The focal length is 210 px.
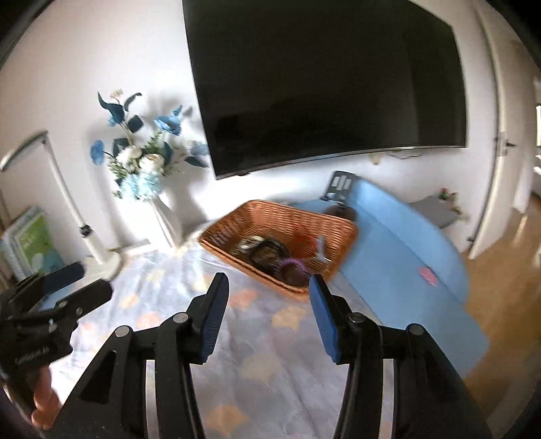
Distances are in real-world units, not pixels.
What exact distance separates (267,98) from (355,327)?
1.392ft

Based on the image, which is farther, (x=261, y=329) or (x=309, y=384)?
(x=261, y=329)

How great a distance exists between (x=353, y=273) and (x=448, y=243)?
0.194m

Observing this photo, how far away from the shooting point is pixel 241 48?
0.302m

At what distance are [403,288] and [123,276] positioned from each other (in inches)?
25.32

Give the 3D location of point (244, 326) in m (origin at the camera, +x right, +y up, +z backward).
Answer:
(-0.042, -0.163, -0.304)

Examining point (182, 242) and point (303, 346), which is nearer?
point (303, 346)

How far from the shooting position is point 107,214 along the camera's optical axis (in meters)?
0.504

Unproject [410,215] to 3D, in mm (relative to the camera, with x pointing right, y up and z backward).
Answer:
(290, 19, -360)

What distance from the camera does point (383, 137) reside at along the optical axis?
45.8cm

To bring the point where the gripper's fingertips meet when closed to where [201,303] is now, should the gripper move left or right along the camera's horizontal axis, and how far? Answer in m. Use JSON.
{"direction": "left", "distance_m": 0.032}

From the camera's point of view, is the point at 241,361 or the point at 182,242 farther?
the point at 182,242

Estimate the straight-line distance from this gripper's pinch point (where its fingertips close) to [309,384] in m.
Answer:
0.193

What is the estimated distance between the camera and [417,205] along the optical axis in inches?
27.88

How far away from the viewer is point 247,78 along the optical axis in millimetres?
340

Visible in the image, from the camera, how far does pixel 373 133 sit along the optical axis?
1.470 feet

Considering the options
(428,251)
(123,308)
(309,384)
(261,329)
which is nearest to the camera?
(309,384)

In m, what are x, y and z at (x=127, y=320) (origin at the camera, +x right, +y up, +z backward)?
(-0.295, -0.199, -0.322)

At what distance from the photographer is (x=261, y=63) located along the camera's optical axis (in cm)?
32.7

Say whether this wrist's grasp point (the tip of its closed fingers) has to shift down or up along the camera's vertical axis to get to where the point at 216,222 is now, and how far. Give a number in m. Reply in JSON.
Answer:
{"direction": "up", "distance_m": 0.042}

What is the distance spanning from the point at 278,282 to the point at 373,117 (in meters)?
0.449

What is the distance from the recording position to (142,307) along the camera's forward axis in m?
0.355

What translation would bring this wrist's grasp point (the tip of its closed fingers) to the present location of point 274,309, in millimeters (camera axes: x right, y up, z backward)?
(6, -103, -196)

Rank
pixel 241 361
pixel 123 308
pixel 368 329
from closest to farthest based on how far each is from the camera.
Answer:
pixel 368 329 → pixel 241 361 → pixel 123 308

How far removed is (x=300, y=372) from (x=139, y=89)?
0.670 m

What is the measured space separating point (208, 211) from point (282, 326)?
0.398m

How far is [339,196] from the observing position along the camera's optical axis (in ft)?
1.587
